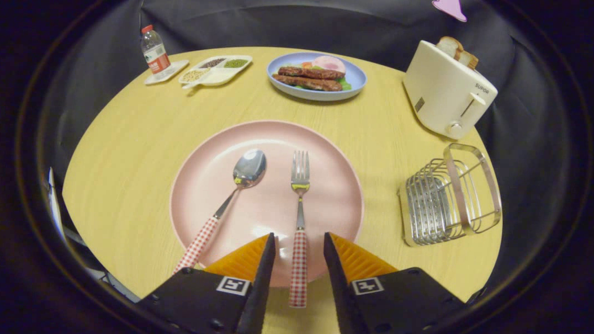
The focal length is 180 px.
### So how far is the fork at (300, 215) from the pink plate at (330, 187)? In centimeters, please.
5.0 centimeters

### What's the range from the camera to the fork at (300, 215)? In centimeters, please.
17.4 centimeters

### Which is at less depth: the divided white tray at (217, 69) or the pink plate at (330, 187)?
the pink plate

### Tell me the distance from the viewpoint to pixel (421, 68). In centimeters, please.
24.2 centimeters

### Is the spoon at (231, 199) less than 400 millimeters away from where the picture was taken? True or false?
true

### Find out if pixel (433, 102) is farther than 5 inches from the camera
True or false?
true

